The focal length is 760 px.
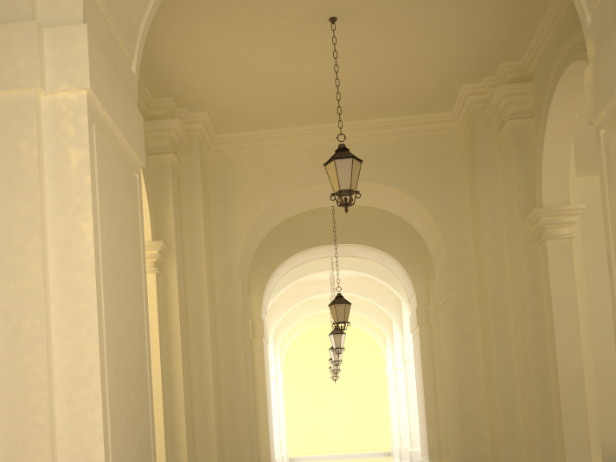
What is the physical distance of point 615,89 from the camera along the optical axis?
5.82 m

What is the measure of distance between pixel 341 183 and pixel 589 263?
10.0 meters

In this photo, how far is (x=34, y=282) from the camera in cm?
461

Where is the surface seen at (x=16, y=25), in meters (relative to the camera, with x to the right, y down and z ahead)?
(-1.83, -1.27, 4.99)

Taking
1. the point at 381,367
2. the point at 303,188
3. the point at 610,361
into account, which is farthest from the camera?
the point at 381,367

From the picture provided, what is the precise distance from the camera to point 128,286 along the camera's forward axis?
5.50 metres

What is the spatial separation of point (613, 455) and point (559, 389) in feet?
24.2

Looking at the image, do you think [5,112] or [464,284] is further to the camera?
[464,284]

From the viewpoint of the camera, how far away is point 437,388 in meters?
17.1

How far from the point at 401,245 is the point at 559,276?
711cm

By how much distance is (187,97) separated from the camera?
1230cm

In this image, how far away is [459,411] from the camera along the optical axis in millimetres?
12666

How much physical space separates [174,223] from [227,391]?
10.2 feet

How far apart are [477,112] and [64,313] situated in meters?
9.54

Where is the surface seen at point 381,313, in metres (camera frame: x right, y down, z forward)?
(2.94, 3.29, 30.59)

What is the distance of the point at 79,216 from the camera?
189 inches

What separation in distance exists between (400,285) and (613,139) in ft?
56.8

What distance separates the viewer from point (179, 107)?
1263cm

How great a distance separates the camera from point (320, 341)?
39.6 meters

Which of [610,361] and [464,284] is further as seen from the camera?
[610,361]

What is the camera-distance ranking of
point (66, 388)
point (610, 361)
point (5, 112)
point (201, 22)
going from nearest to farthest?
point (66, 388) → point (5, 112) → point (201, 22) → point (610, 361)

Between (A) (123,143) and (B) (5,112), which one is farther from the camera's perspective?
(A) (123,143)

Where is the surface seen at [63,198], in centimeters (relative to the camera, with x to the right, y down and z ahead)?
(-155, -21, 484)
